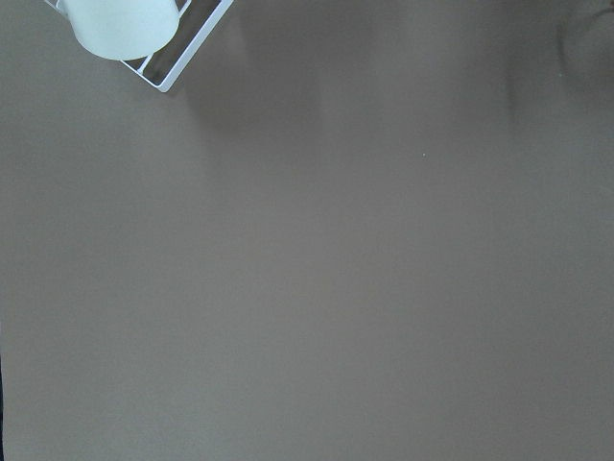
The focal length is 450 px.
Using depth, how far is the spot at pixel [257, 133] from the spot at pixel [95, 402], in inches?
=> approximately 11.1 inches
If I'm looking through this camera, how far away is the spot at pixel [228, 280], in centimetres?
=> approximately 39.2 centimetres
